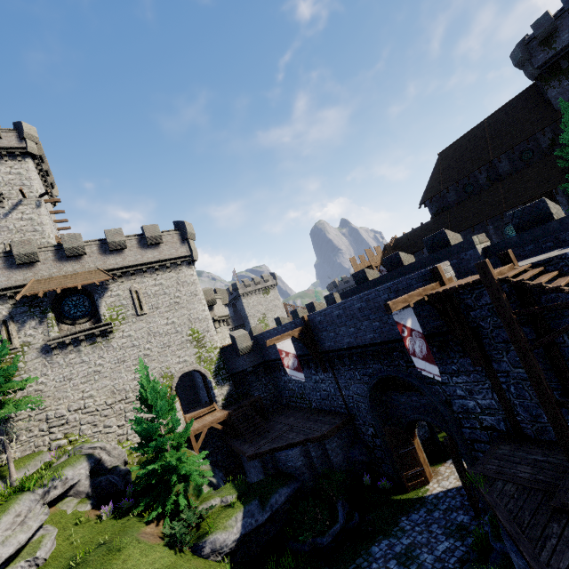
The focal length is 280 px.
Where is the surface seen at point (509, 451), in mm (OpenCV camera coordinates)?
(7947, 5878, 10031)

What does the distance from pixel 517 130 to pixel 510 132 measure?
0.68 m

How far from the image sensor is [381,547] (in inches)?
491

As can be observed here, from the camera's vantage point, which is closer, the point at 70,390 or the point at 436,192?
the point at 70,390

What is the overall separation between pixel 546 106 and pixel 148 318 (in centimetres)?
4292

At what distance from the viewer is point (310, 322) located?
62.8 feet

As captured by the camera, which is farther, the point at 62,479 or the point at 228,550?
the point at 62,479

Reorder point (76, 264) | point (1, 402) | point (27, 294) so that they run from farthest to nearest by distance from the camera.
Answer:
point (76, 264) → point (27, 294) → point (1, 402)

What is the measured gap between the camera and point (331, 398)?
65.9ft

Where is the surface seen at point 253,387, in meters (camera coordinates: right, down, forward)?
(-2.83, 9.49, 26.28)

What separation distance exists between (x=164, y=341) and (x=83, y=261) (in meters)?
9.15

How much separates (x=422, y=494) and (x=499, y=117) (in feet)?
127

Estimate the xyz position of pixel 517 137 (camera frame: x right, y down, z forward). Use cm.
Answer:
(2437, -1536, 2970)

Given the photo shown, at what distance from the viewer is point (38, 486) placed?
13.7 m

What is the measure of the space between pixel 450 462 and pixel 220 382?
1796cm

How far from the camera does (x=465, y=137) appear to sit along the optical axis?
35.9m

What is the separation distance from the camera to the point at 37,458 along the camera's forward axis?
17.5 meters

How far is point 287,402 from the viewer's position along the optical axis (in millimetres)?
25953

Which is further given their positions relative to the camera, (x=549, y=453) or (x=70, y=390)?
(x=70, y=390)

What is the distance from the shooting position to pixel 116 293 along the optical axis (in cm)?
2392

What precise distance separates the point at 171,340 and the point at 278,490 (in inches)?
581

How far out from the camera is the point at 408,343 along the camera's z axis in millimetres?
9734

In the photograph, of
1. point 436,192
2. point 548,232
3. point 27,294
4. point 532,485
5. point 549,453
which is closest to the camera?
point 532,485
